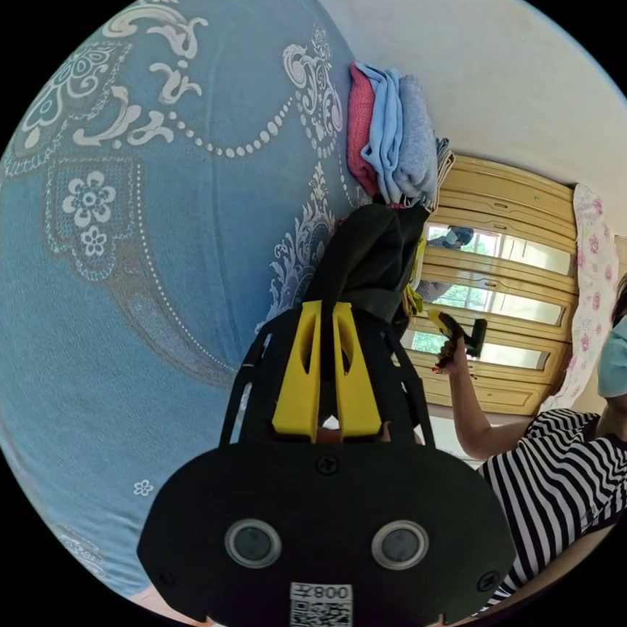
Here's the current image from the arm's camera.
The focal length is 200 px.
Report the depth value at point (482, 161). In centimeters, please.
94.4 centimeters.
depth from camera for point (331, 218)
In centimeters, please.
45.9 centimeters.
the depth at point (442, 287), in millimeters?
1496 millimeters.
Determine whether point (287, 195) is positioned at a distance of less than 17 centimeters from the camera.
No.
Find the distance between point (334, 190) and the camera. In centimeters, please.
44.8 centimeters.
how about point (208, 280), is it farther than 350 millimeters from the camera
No.
